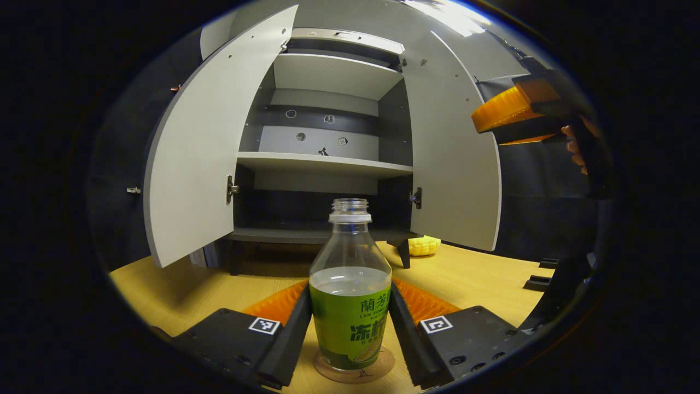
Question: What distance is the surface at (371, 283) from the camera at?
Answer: roughly 10.0 cm

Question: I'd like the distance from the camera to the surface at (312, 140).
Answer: roughly 66.3 cm

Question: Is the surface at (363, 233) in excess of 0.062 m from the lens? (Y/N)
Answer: Y

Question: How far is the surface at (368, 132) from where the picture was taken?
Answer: roughly 72.6 cm

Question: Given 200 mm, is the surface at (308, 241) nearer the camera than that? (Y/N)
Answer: N

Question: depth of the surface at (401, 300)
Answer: roughly 10.0 cm

